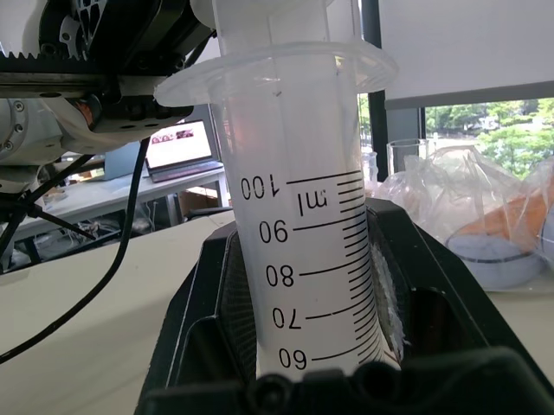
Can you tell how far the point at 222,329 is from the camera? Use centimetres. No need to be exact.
6cm.

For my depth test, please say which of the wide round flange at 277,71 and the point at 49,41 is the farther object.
Looks like the point at 49,41.

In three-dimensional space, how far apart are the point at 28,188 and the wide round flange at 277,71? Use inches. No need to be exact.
Best guess: 10in.

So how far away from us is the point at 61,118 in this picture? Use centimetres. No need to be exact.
Approximately 19cm.

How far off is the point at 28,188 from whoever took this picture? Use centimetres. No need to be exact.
Roughly 24cm.

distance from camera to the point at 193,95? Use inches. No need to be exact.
3in, roughly.

